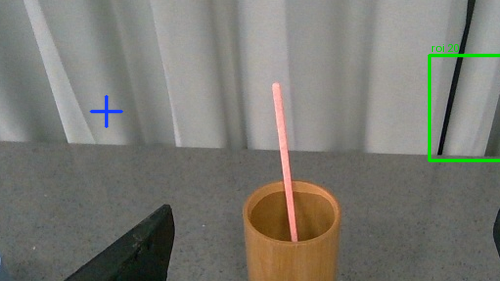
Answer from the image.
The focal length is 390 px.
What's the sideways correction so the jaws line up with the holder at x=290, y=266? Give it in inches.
left 0.5
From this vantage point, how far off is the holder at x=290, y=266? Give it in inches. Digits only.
11.9
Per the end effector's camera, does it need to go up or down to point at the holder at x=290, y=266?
down
